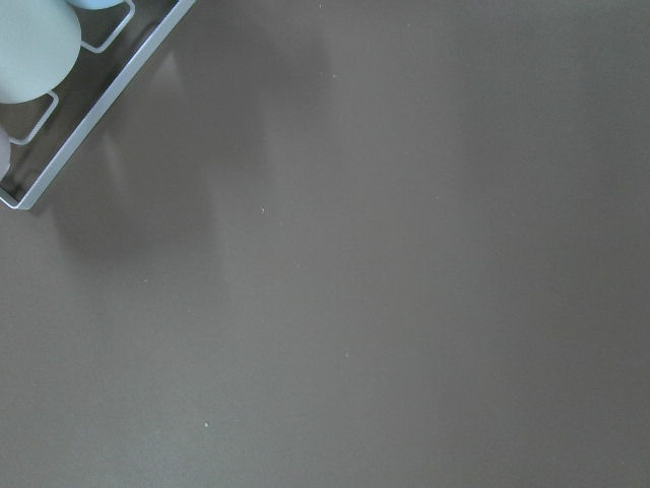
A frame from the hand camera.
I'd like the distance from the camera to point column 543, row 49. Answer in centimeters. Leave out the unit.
33.7
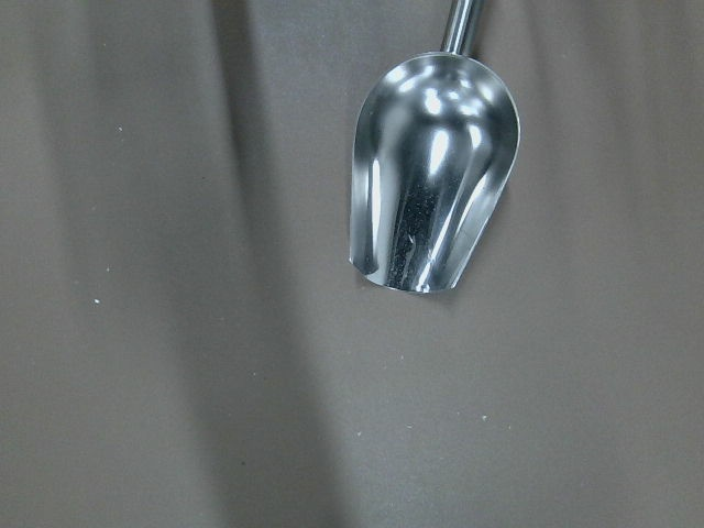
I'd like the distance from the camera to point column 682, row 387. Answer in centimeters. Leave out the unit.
33.9
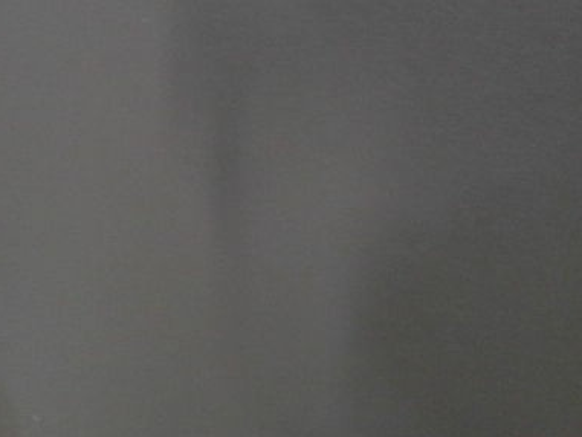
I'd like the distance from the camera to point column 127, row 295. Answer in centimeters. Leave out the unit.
28.9
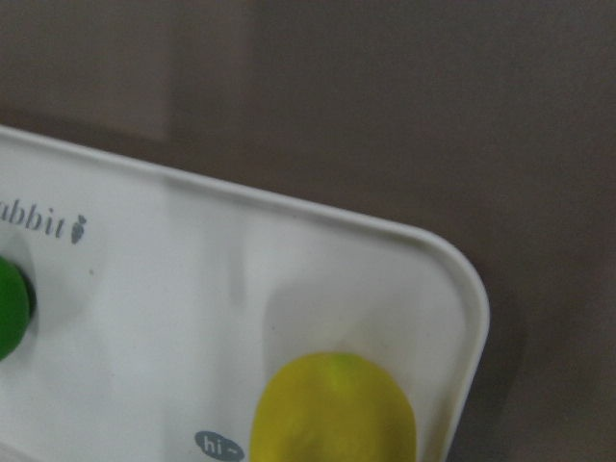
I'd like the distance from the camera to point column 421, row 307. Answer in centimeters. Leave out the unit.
17.9
